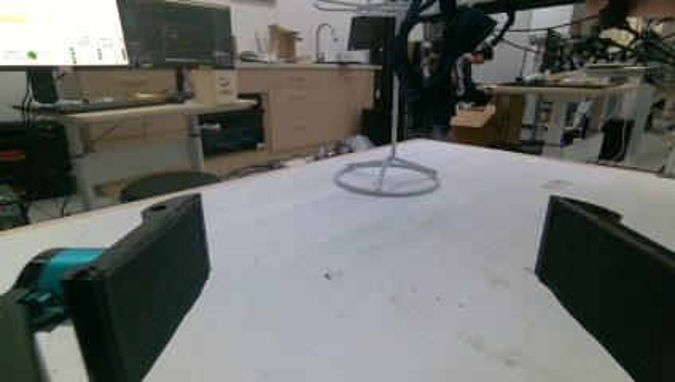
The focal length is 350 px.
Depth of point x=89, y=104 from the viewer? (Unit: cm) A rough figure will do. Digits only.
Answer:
135
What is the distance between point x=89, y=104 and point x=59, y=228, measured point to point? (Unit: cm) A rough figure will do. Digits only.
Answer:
131
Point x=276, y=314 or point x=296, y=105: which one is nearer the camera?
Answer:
point x=276, y=314
